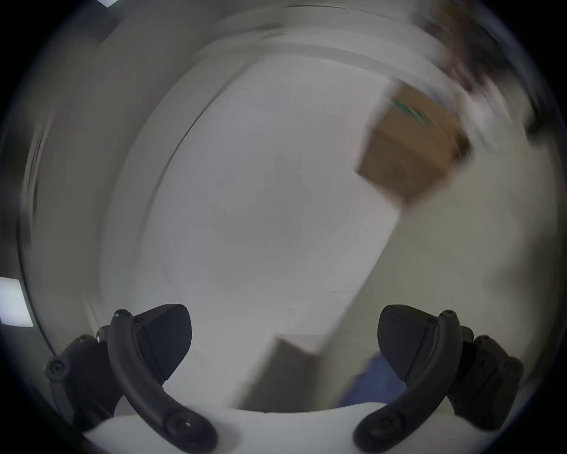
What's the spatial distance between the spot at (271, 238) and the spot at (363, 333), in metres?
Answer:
0.982 m.
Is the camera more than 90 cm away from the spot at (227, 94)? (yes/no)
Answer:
Yes.
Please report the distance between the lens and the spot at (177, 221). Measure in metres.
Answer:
1.758 m.
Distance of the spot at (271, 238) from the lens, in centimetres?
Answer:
139.8 cm.
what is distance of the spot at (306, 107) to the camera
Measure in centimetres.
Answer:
135.0 cm.
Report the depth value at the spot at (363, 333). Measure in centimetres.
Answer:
72.7 cm.
